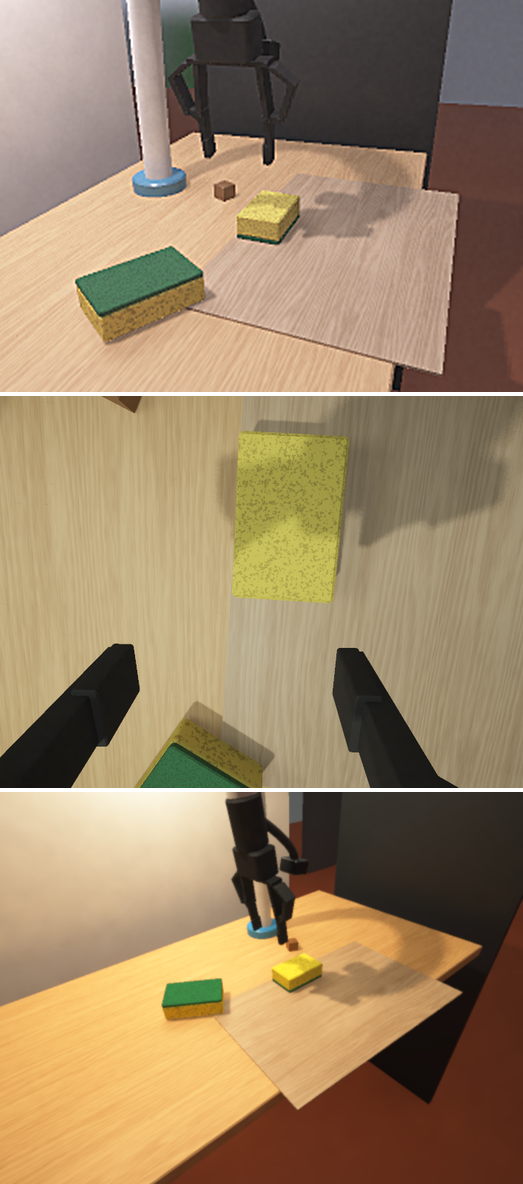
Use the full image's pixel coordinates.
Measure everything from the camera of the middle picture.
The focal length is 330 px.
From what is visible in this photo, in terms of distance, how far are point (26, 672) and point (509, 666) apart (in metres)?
0.349

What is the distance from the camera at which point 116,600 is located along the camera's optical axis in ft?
0.758

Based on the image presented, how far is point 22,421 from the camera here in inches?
8.31

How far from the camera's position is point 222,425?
0.682 ft

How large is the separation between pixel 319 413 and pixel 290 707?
199 millimetres

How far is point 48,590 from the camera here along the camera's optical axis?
231 millimetres

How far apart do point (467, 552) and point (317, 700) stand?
5.61 inches

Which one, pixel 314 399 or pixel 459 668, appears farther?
pixel 459 668

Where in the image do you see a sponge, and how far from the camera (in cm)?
(288, 515), 18.1 cm

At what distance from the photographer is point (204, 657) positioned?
23.7cm

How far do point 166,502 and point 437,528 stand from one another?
0.588ft

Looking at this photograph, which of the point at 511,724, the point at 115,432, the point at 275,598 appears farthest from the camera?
the point at 511,724

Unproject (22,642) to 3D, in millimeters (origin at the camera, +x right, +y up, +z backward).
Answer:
(-175, -36, -239)

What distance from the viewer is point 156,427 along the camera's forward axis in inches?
8.24

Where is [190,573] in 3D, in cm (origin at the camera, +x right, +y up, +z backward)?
(-4.9, 1.3, -22.6)

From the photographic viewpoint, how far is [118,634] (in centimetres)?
23.6

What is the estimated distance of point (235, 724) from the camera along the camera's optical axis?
0.243 metres

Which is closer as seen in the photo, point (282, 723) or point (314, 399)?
point (314, 399)
